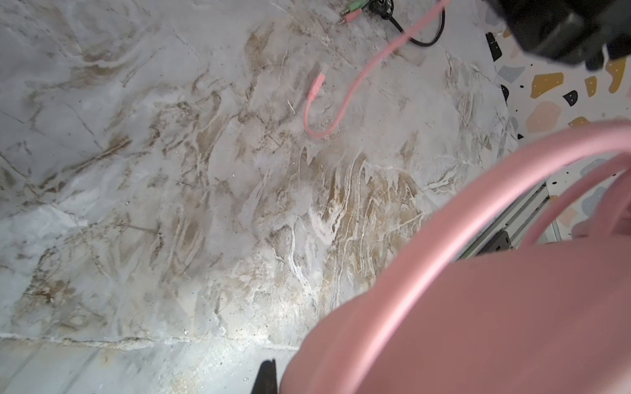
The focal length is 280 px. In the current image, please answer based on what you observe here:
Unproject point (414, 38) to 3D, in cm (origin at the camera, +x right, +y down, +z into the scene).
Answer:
(15.6, -23.6, 49.1)

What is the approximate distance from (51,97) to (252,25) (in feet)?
0.691

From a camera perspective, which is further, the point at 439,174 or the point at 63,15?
the point at 439,174

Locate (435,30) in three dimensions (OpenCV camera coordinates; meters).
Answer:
(0.202, -0.262, 0.525)

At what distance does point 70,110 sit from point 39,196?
0.072m

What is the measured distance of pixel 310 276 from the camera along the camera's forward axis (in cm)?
33.4

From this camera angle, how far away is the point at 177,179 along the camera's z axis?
0.876 ft

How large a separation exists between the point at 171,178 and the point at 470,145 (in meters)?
0.510

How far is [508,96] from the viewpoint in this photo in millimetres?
681

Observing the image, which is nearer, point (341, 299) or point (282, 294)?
point (282, 294)

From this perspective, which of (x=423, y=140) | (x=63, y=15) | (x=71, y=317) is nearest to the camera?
(x=71, y=317)

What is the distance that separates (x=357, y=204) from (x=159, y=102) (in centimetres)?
25.8

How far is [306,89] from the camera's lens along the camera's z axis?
14.32 inches

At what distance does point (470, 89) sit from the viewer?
1.852 ft

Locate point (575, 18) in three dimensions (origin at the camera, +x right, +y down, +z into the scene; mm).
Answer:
(110, -70, 138)

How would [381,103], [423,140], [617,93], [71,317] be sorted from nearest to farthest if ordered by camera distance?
[71,317] → [381,103] → [423,140] → [617,93]

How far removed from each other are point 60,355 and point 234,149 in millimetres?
228

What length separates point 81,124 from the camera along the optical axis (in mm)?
230

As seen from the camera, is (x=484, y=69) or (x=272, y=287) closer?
(x=272, y=287)

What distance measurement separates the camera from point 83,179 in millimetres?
225

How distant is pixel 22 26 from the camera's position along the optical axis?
218 mm

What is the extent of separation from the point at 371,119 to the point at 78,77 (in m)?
0.338

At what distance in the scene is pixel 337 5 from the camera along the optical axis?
0.407 meters
